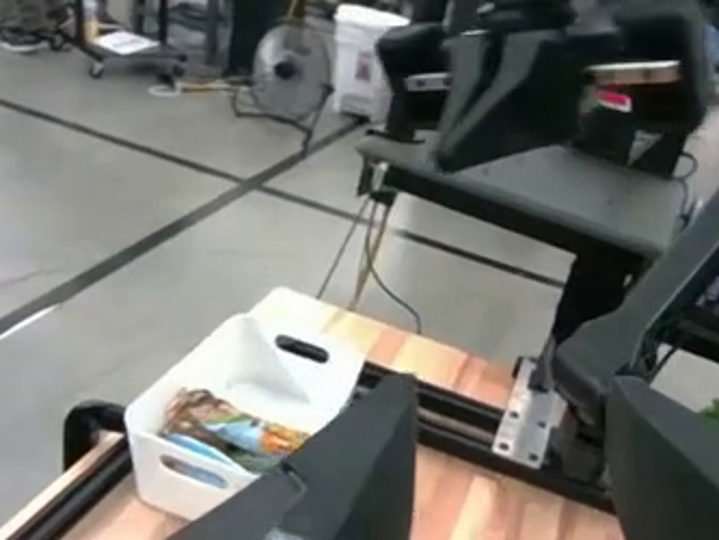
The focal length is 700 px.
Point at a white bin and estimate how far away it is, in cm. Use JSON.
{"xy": [359, 20], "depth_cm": 371.3}
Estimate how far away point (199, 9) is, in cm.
434.8
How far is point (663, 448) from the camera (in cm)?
8.2
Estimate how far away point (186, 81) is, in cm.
395.9
